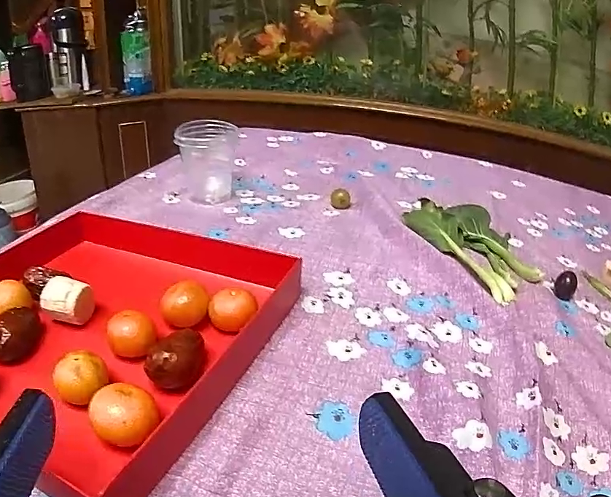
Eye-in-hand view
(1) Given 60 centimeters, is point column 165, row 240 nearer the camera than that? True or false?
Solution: True.
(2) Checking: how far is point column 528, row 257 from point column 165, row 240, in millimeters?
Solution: 376 millimeters.
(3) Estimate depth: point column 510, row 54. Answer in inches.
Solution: 49.3 inches.
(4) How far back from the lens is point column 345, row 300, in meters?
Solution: 0.353 meters.
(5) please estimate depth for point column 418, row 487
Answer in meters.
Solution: 0.080 meters.
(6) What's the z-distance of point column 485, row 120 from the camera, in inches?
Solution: 50.5 inches.
